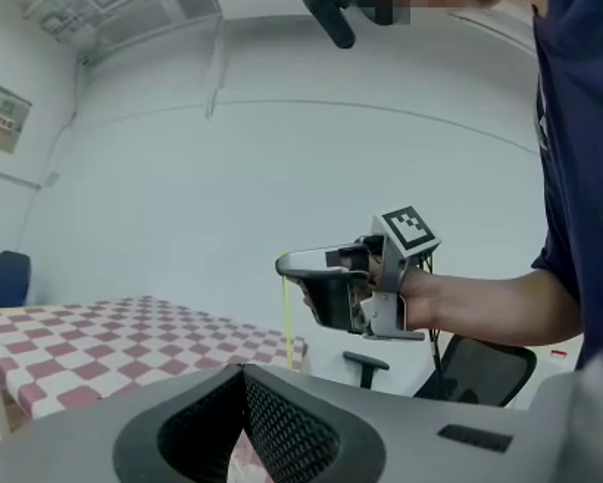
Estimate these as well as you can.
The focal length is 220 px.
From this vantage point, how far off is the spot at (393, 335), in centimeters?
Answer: Looks like 22.9 cm.
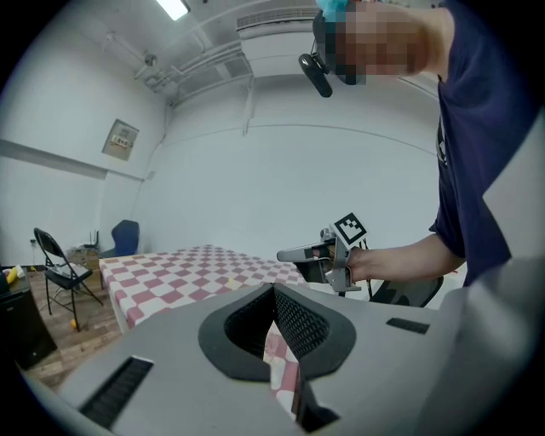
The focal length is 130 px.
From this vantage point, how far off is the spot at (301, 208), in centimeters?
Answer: Looks like 112.0 cm.
